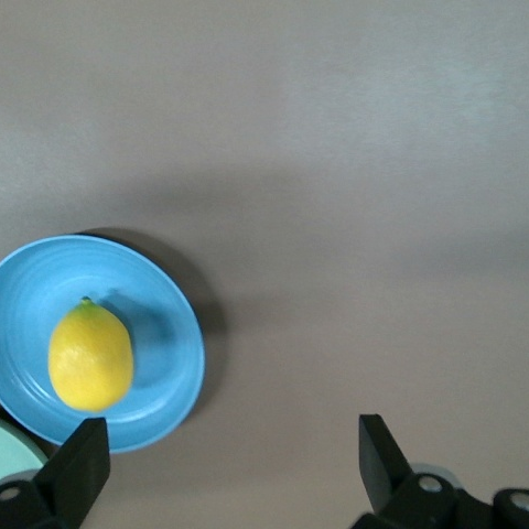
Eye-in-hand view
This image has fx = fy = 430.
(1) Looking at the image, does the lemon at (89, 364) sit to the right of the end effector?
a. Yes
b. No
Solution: b.
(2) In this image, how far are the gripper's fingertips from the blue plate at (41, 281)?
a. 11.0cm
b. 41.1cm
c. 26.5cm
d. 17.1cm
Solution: c.
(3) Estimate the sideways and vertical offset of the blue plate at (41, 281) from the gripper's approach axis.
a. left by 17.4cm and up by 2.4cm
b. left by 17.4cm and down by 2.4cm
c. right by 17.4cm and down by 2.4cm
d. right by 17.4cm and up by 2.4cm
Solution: a.
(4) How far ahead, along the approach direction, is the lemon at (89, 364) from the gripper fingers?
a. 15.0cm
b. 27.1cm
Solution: a.
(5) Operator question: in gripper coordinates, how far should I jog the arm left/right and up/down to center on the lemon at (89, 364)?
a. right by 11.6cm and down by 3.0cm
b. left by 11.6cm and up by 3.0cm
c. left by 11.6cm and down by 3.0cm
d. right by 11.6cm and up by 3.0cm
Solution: c.
